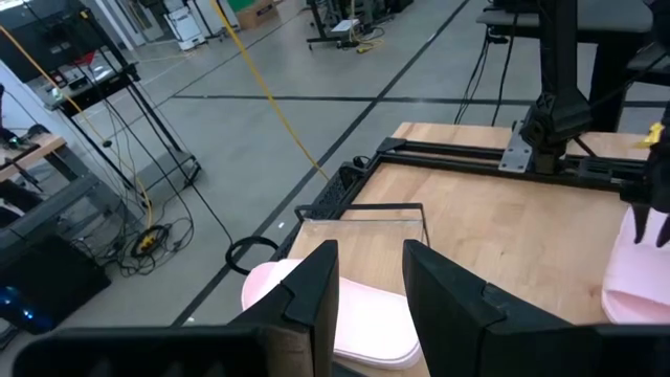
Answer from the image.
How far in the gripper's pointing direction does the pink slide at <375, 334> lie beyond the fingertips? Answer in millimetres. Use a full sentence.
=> The axial distance from the jaws to the pink slide at <375, 334> is 305 millimetres.
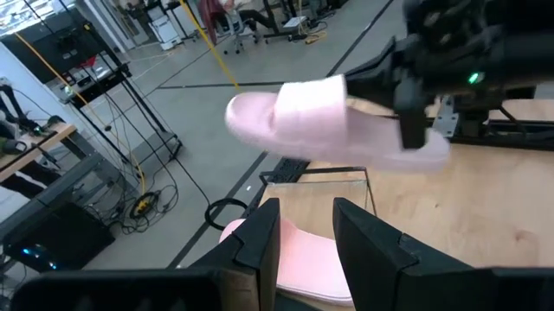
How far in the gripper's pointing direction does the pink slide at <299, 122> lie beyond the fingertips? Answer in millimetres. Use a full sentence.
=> The axial distance from the jaws to the pink slide at <299, 122> is 175 millimetres.
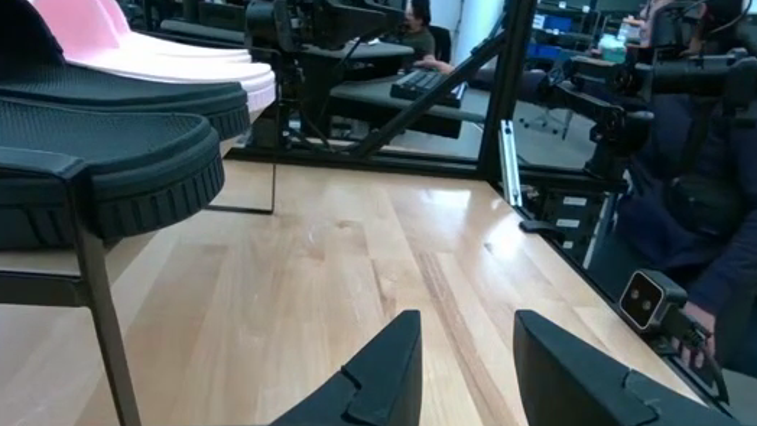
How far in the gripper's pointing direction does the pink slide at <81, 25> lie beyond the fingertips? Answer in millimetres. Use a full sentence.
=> The axial distance from the jaws to the pink slide at <81, 25> is 252 millimetres.
